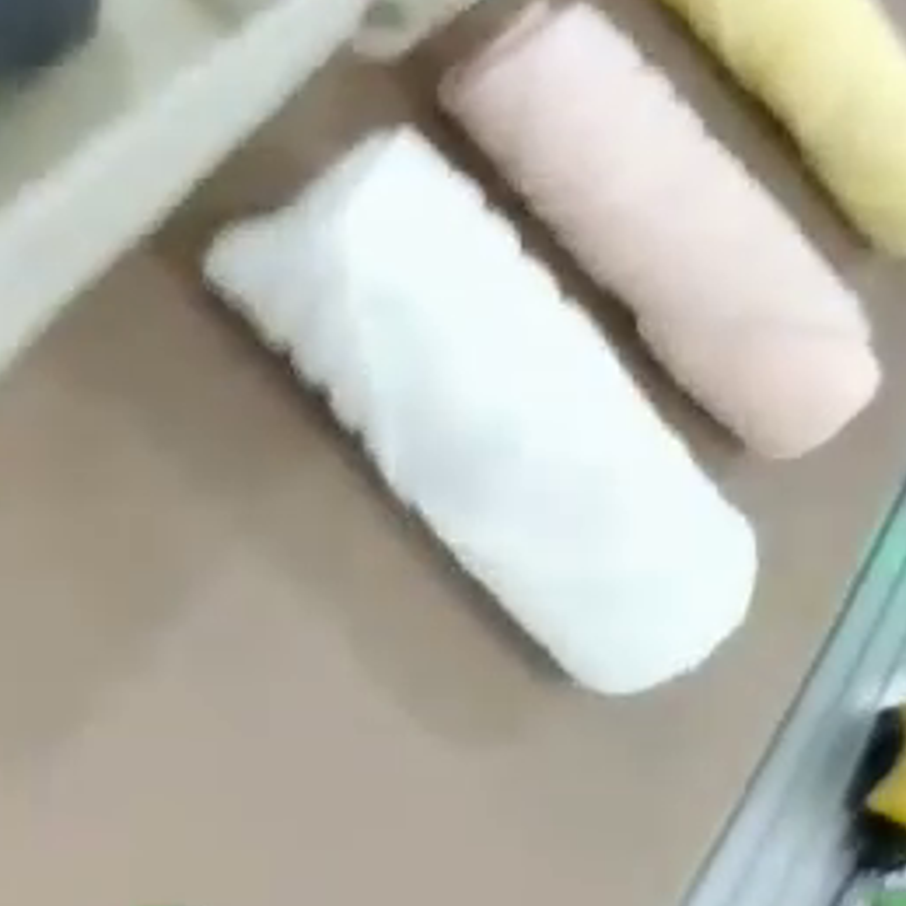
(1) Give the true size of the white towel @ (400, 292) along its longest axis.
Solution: 203mm
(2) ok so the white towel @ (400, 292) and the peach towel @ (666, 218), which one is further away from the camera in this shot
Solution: the peach towel
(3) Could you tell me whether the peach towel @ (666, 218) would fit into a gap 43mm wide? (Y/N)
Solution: N
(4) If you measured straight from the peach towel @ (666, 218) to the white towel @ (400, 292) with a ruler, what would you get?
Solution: 151mm
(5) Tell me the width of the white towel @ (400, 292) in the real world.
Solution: 85mm
